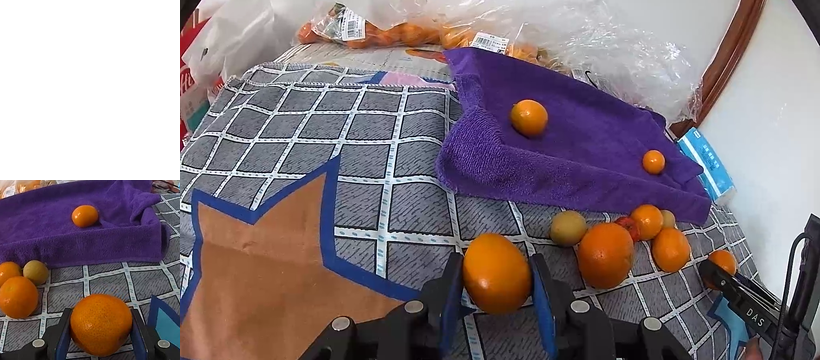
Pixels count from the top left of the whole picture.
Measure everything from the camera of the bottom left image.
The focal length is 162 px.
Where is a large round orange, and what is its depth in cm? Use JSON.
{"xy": [101, 324], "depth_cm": 8.9}
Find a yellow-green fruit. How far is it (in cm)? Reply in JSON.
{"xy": [35, 272], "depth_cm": 15.1}
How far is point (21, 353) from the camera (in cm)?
6.3
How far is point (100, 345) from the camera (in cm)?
8.8
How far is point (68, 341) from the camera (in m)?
0.091
